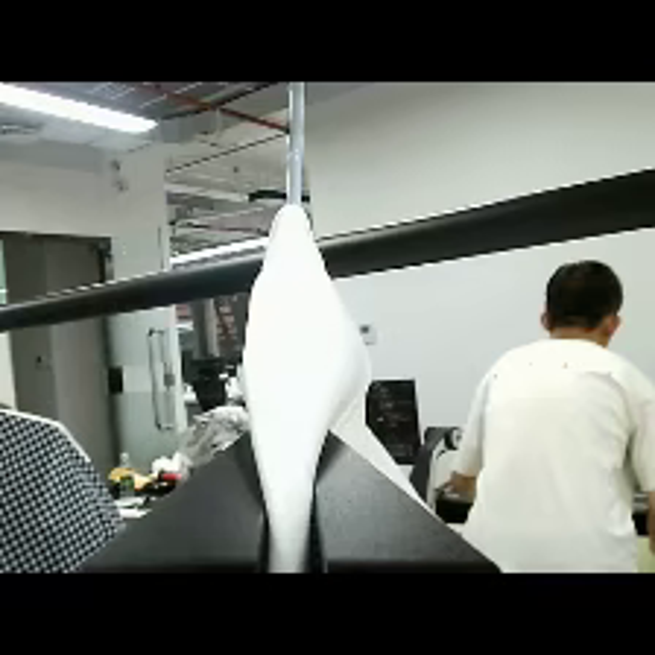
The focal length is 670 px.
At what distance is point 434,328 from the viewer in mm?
4974

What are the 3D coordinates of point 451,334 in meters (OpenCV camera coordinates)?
(1.241, -0.192, 4.915)

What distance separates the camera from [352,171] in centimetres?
518.1

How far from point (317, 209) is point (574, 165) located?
187.1 cm

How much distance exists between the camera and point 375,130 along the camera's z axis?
510.4cm

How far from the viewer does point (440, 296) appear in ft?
16.23

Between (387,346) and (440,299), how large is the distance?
536 millimetres

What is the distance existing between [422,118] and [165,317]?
2.65 m

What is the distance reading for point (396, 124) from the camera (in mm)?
5029

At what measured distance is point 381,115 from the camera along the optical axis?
5.08 metres

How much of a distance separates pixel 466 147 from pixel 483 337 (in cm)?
136.8

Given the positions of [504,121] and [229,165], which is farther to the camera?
[229,165]

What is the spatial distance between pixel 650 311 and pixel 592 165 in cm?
103.5

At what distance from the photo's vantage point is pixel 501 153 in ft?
15.37

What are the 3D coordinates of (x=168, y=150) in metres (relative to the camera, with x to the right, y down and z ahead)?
(-1.084, -1.991, 6.327)

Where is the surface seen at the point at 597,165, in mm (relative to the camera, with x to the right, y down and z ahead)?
(2072, -1289, 4417)

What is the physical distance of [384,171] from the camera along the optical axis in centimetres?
506.7

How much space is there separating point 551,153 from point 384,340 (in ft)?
5.70

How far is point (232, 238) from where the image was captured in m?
6.79
